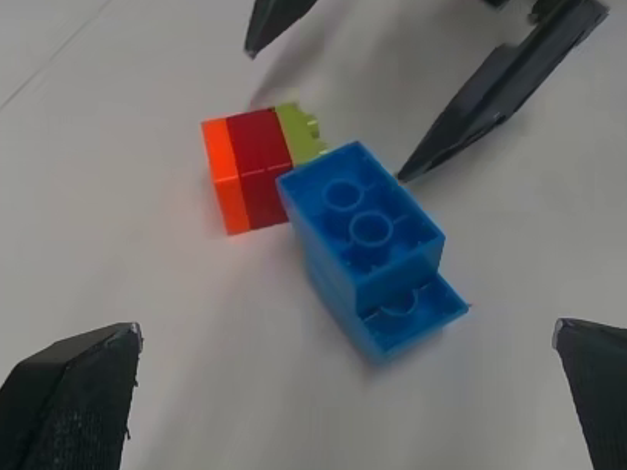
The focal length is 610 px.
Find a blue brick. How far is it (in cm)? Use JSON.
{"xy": [372, 246], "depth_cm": 17.0}
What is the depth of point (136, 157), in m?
0.25
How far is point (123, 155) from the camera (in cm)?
25.3
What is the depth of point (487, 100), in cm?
18.8
